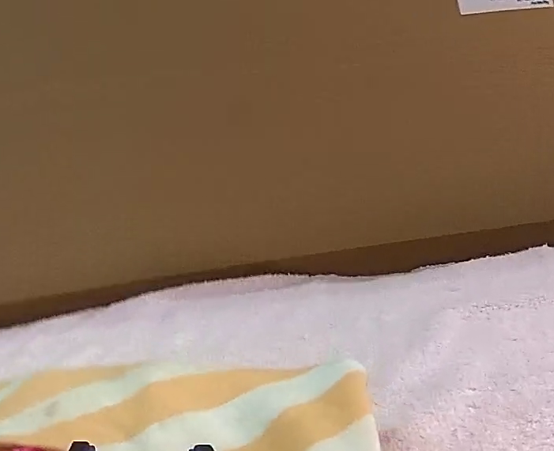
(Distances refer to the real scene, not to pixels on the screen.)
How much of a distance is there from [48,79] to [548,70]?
40.9cm

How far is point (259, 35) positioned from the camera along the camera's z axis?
441 millimetres

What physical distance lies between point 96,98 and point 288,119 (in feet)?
0.522

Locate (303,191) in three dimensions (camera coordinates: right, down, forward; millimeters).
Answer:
(22, -27, 475)

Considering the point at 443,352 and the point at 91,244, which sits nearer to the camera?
the point at 443,352

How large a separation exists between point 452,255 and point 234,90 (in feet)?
0.717

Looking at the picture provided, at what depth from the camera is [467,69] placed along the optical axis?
1.400 ft

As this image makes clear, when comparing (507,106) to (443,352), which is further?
(507,106)

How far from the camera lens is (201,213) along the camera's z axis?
0.491m

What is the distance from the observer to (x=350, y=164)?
18.23 inches

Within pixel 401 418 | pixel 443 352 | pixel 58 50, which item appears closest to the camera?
pixel 401 418

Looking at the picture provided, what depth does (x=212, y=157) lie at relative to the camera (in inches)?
18.67

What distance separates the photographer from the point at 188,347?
0.389 meters

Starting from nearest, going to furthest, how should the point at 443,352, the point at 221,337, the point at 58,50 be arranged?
the point at 443,352 → the point at 221,337 → the point at 58,50

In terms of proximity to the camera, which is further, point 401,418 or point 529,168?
point 529,168

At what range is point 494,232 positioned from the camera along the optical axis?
1.523 feet

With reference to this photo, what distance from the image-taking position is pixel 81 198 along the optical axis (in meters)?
0.499

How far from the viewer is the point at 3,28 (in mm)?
463

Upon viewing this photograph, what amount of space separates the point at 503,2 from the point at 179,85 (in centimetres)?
26.6

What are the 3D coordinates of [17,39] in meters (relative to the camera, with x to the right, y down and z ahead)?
(-0.217, -0.171, 0.464)

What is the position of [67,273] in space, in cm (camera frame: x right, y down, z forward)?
(-19.4, 4.3, 52.3)

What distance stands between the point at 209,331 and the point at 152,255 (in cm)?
12.6

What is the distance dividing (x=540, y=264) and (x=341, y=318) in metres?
0.155
